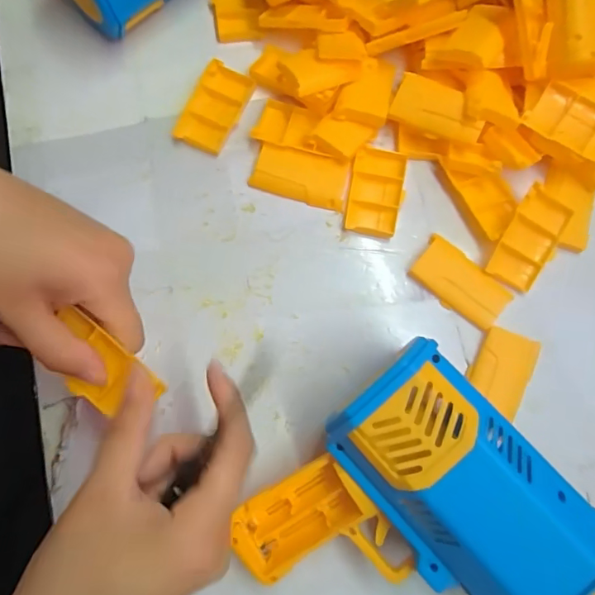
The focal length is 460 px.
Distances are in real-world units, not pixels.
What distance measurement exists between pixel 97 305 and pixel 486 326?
23.4cm

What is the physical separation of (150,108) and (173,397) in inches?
8.21

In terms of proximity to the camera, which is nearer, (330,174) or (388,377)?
(388,377)

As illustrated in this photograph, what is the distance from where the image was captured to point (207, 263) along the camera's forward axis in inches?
12.28

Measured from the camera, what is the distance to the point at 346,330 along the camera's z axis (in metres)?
0.31

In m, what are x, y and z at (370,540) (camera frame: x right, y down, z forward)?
(0.039, 0.131, 0.250)

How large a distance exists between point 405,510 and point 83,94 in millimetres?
352

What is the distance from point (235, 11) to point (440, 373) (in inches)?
12.18

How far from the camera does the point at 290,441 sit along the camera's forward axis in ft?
0.95

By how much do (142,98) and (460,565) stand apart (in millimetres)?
356

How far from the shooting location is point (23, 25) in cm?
35.3

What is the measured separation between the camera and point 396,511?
23.0 cm

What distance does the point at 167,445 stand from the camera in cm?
21.7

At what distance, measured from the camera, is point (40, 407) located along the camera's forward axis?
29.1 centimetres

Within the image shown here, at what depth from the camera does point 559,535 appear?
0.21m

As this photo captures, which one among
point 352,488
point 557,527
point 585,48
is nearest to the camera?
point 557,527

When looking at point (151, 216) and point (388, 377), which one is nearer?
point (388, 377)

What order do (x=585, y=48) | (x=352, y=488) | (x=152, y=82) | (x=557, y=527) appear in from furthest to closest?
(x=152, y=82) → (x=585, y=48) → (x=352, y=488) → (x=557, y=527)

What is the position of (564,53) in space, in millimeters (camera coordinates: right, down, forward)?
(169, -155, 293)

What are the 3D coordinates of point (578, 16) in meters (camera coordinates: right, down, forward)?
(0.175, -0.175, 0.288)

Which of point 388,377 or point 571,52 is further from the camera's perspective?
point 571,52

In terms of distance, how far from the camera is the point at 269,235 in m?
0.32

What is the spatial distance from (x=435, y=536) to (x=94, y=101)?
14.12 inches
